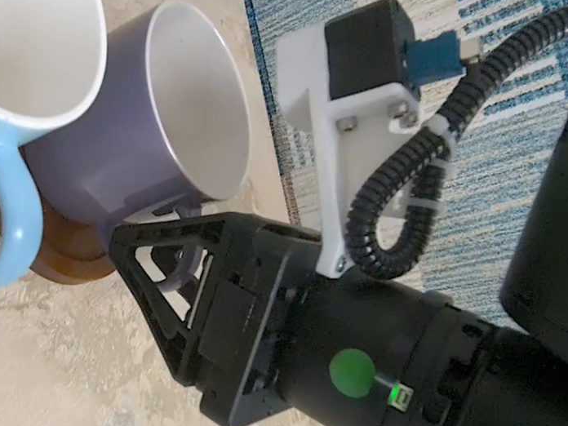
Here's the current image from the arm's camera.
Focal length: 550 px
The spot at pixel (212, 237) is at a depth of 205 millimetres.
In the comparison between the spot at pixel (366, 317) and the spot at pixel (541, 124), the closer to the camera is the spot at pixel (366, 317).
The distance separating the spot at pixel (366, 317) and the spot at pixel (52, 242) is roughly 159 millimetres.
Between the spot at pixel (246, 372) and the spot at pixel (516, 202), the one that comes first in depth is the spot at pixel (246, 372).
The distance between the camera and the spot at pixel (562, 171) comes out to 158 millimetres.
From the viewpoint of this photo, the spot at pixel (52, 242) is 259 millimetres away.
